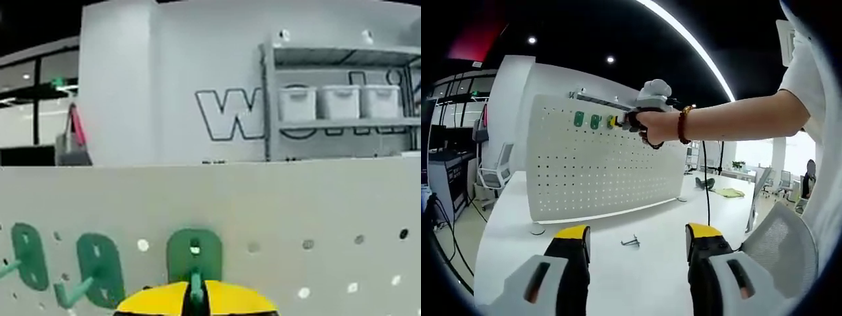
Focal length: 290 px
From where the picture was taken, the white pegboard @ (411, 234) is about 117 millimeters away.
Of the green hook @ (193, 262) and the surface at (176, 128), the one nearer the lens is the green hook @ (193, 262).
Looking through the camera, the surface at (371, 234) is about 120 millimeters away.
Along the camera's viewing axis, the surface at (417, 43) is 2109 millimeters out.
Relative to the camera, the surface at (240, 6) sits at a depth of 2507 millimeters.
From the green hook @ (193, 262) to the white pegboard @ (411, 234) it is 110 millimeters.
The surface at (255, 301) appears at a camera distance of 93 millimeters.
